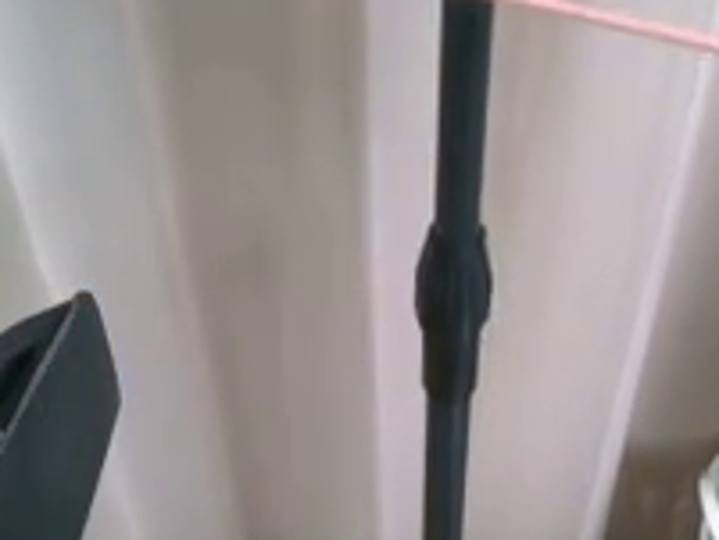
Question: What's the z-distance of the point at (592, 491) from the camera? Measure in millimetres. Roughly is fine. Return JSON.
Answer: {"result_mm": 1035}

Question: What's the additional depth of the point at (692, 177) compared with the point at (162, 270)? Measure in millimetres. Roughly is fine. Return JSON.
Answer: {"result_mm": 148}

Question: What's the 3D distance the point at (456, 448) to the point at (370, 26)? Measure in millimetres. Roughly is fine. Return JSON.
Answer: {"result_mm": 224}

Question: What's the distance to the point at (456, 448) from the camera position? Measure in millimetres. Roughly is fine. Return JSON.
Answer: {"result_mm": 597}

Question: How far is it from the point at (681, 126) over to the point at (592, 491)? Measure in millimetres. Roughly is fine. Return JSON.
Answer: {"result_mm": 395}

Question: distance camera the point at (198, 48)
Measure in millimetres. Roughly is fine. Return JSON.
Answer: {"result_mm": 671}

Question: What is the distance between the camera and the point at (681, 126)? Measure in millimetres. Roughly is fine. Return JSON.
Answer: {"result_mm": 771}

